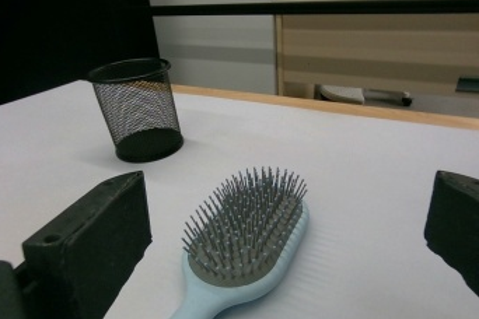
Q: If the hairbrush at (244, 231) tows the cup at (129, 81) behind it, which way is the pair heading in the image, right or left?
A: Right
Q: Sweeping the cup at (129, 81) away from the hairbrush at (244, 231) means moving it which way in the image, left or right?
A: Left
